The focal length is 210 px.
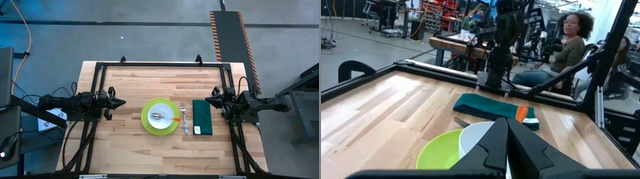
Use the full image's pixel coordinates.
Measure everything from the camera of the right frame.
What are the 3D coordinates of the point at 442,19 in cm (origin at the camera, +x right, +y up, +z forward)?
(-97.2, 178.0, 536.6)

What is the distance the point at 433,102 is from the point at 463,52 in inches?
49.01

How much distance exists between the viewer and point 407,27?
5.655m

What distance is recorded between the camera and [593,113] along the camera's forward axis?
72.2 cm

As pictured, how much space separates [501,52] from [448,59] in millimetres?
1519

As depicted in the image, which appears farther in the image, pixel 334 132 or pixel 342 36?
pixel 342 36

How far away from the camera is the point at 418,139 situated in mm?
411

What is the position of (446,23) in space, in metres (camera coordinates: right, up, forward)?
(-0.879, 1.691, 5.390)

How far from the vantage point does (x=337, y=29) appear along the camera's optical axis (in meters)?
5.172

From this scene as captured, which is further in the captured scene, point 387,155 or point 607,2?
point 607,2

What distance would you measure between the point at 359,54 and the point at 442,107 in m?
3.919

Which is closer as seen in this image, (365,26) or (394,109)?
(394,109)

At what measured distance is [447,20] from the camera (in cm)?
533.5

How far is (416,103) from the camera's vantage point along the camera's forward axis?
0.557 meters

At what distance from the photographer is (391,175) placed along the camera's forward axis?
0.036 metres

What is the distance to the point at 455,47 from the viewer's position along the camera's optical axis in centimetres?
177.6

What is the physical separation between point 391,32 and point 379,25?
37.3 cm

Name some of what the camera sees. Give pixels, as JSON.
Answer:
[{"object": "seated person", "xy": [573, 37]}]
